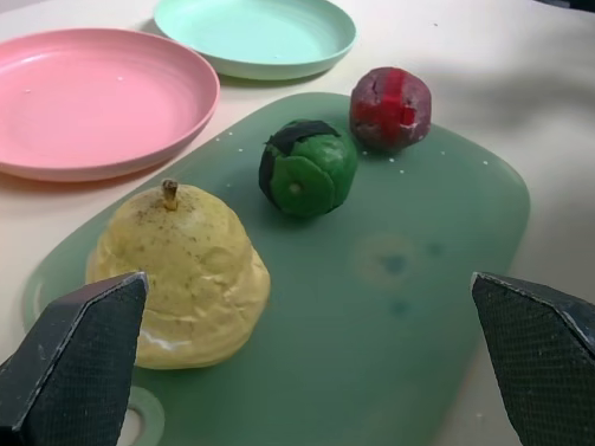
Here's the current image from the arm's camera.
Question: Can you tell how much farther the camera is from point (315, 15) than from point (498, 182) (cm)?
Answer: Around 16.8 cm

Question: Estimate the camera's range to point (167, 154). In cm, please.
Answer: Around 30.0 cm

Question: 10 cm — is point (47, 317) closer than that to the camera?
Answer: Yes

Question: Seen from the camera, which is farther off, point (86, 86) or point (140, 435)?
Answer: Point (86, 86)

